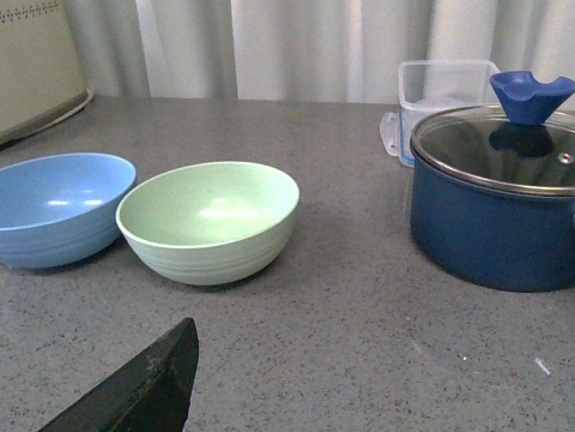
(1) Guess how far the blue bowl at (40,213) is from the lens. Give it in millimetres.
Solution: About 428 mm from the camera.
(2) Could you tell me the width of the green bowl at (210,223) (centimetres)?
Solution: Around 12.6 cm across.
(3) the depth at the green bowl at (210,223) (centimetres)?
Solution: The green bowl at (210,223) sits about 42.2 cm away.
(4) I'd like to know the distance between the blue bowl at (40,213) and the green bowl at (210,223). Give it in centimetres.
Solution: 15.7 cm
